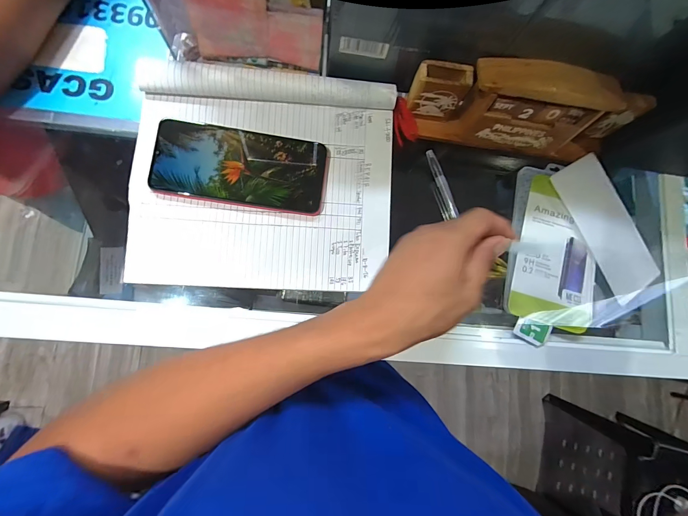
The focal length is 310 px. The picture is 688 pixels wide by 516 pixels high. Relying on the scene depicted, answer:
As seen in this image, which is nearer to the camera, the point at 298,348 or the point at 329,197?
the point at 298,348

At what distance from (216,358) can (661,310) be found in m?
0.48

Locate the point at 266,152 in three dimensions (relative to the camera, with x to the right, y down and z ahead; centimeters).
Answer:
(-7.6, -10.3, 30.5)

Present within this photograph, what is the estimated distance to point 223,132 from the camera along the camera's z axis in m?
0.30

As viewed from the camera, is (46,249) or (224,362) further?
(46,249)

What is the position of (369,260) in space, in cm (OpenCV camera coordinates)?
(2.5, 0.2, 31.3)

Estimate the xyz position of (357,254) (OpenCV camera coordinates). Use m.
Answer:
(0.013, -0.003, 0.314)

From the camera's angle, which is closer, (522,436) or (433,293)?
(433,293)

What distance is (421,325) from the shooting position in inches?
8.87

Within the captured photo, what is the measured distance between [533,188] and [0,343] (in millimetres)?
1753

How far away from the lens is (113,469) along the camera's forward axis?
19.6 centimetres

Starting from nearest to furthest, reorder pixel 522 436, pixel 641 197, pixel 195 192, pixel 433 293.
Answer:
pixel 433 293
pixel 195 192
pixel 641 197
pixel 522 436

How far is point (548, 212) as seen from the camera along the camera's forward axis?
34.6cm

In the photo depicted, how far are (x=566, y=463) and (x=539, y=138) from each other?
161.4cm

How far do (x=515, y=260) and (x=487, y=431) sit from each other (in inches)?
49.94

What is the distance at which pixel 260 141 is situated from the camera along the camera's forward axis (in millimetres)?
306

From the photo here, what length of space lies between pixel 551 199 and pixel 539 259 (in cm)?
7.0

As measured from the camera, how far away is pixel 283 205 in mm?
302

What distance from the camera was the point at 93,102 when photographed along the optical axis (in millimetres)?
309

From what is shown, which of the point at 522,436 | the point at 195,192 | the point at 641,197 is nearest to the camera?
the point at 195,192

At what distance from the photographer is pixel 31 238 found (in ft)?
3.99

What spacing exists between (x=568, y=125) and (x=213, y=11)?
35.4cm

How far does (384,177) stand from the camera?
32.2cm
